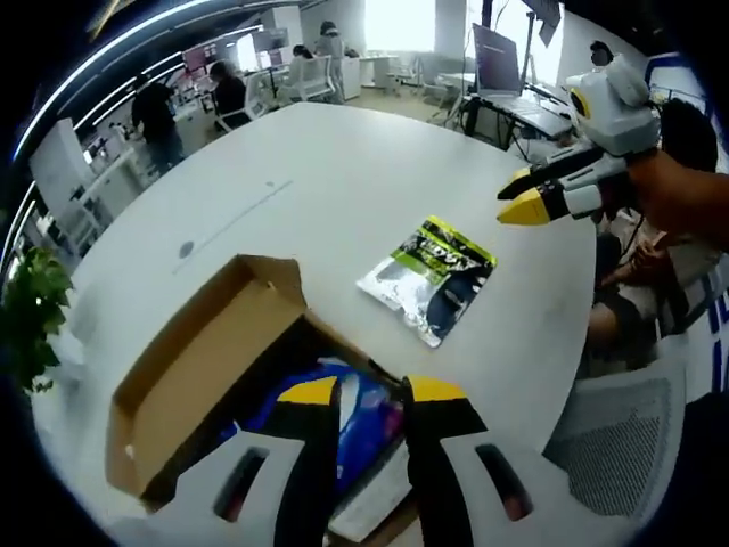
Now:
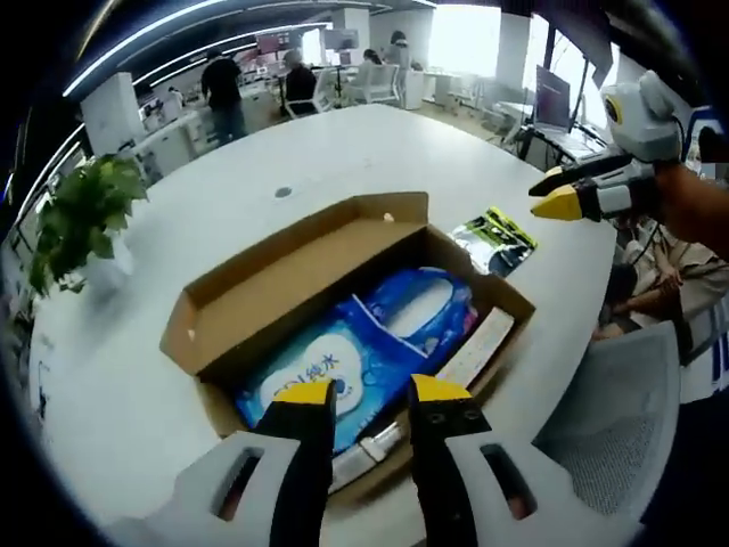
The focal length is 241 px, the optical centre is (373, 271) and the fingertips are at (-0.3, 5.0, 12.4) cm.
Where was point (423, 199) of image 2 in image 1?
[294, 271]
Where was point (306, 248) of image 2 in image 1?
[209, 330]
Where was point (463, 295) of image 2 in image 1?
[375, 399]
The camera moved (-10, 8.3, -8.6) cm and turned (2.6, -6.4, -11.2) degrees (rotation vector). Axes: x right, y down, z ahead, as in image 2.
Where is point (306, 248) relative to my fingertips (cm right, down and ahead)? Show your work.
Match in image 1: (209, 330)
Lens distortion: too large to triangulate
Depth by eye ≈ 33.5 cm
Right of the camera ≈ -9.5 cm
Down from the camera ≈ -3.2 cm
From the fingertips = (right, down, depth) - fingertips = (-9.5, -3.2, 33.5) - (-0.3, 5.0, 12.4) = (-9.2, -8.2, 21.1) cm
If I closed now, would that point be between the fingertips? no
